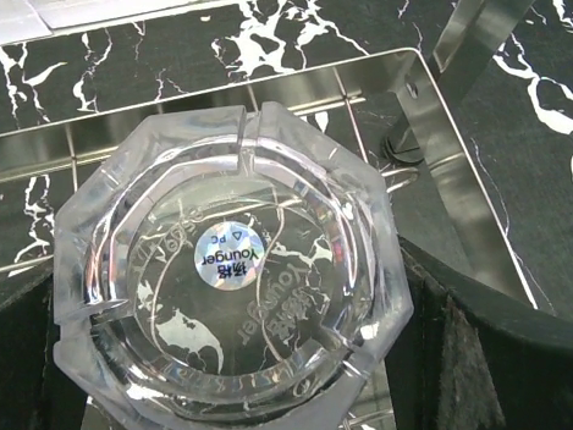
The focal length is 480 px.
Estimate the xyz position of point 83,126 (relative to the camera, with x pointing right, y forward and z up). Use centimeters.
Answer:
(-7.5, 17.3, 3.3)

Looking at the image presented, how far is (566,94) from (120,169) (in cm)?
25.9

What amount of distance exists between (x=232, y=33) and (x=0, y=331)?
228 mm

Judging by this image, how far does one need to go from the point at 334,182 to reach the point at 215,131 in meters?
0.026

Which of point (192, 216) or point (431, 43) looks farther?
point (431, 43)

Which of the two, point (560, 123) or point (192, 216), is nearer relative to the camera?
point (192, 216)

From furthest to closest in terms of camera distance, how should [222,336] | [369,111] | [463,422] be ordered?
[369,111] → [222,336] → [463,422]

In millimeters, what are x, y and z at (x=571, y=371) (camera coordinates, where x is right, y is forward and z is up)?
(25, 44, -14)

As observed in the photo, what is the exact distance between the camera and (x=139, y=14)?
0.873ft

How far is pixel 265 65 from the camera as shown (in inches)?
10.19

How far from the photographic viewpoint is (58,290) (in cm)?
8.7

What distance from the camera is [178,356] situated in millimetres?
85

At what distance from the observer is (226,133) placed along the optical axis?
0.098m

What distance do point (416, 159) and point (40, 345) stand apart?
0.207 meters

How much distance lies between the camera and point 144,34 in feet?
0.856

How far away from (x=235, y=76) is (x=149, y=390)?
202 millimetres

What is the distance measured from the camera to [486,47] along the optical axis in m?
0.161

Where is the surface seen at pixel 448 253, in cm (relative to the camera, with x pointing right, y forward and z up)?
(7.7, 23.3, -1.8)

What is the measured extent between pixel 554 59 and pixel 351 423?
22.5 cm

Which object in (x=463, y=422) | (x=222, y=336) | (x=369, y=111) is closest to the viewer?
(x=463, y=422)

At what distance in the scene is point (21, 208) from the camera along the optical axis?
0.228m

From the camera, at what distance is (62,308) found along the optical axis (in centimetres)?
8.4

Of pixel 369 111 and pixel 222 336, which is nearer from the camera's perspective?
pixel 222 336
